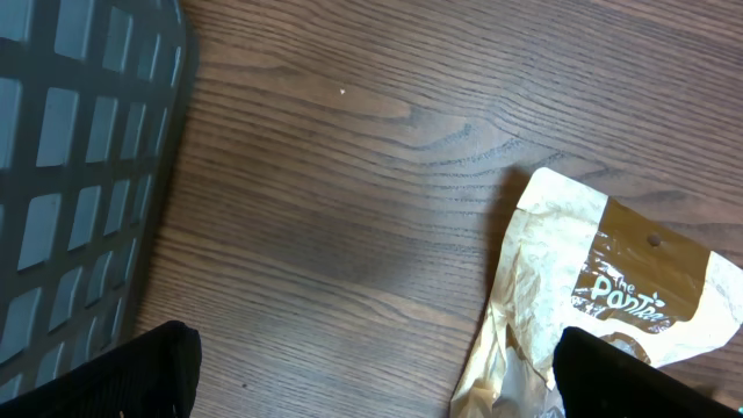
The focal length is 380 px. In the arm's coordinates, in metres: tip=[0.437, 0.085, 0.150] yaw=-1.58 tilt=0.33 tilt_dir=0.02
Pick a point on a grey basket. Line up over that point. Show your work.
Grey basket: at (99, 56)
Where the gripper would land: (373, 231)
Error right in the image ≈ -0.098 m
Error up in the image ≈ 0.082 m
Image right, in the arm's axes = (cos(yaw), sin(yaw)) = (cos(-1.58), sin(-1.58)) = (-0.009, -1.000)
Image up, in the arm's axes = (-sin(yaw), cos(yaw)) = (1.000, -0.009)
Move = error right × image right + error up × image up = -0.098 × (-0.009, -1.000) + 0.082 × (1.000, -0.009) = (0.083, 0.097) m
Target = tip + move = (0.437, 0.085) + (0.083, 0.097) = (0.520, 0.182) m
Length of the move = √(0.083² + 0.097²) = 0.128 m
Lined up to begin with (within 0.02 m)? 0.128 ≥ 0.02, so no
